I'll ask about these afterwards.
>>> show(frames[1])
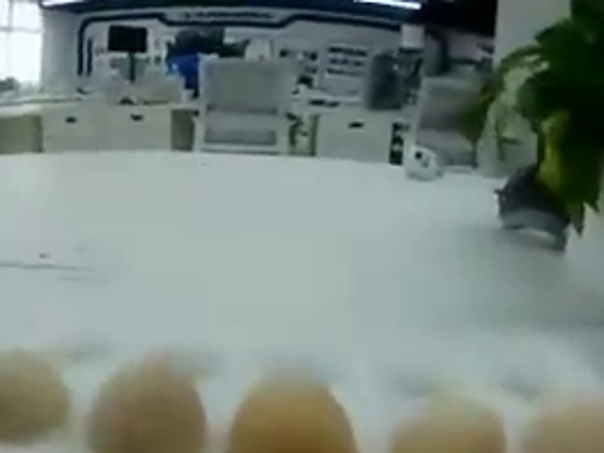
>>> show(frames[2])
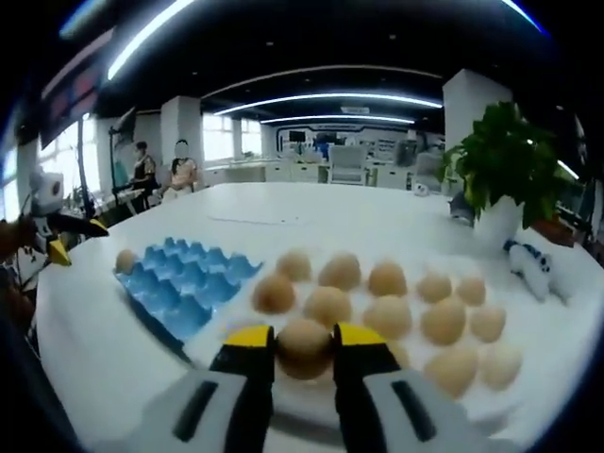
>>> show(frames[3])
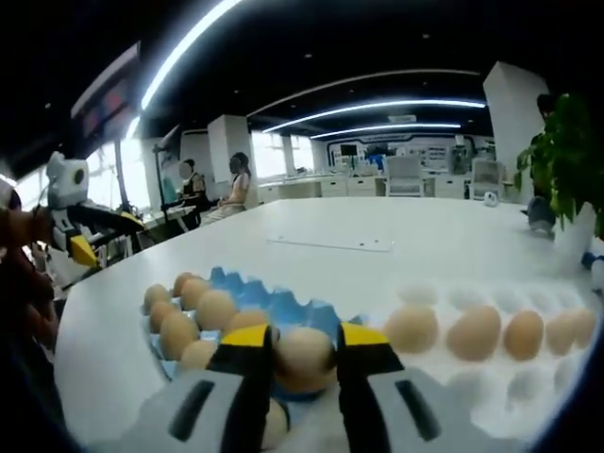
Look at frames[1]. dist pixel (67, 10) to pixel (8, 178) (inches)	238.4
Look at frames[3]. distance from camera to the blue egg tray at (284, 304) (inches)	7.4
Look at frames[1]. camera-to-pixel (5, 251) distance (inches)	14.7
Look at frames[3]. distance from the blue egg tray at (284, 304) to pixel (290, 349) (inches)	4.0
